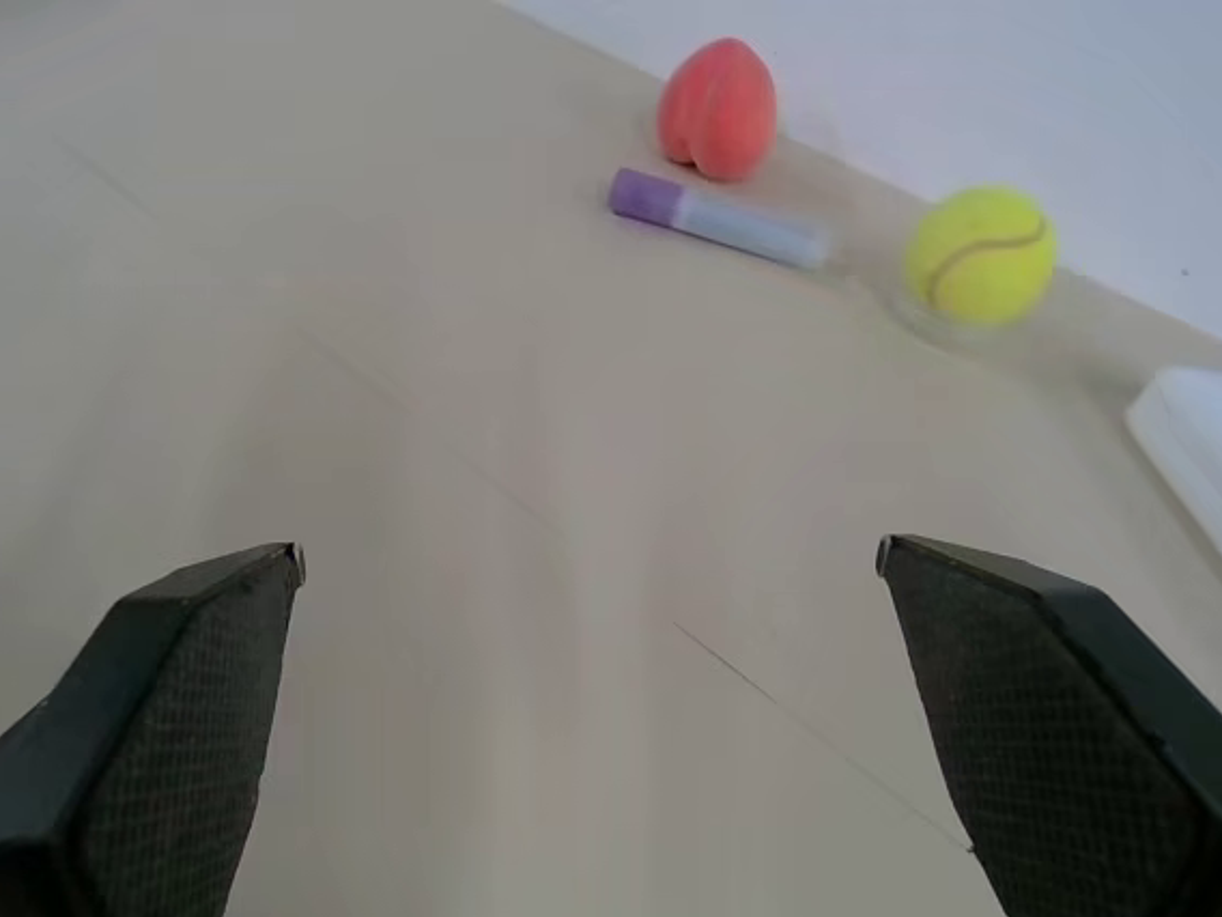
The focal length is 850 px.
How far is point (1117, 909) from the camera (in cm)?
6.3
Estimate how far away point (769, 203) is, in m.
0.485
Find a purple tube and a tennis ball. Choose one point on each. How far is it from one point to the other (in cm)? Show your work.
Purple tube: at (721, 216), depth ≈ 42.3 cm
Tennis ball: at (979, 252), depth ≈ 39.1 cm
Gap in the image plane ≈ 11.7 cm
Depth gap = 42.3 − 39.1 = 3.2 cm
Total distance = √(gap in the image plane² + depth gap²) = √(11.7² + 3.2²) = 12.1 cm
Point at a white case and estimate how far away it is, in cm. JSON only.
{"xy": [1205, 431], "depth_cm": 36.0}
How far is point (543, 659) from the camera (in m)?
0.224
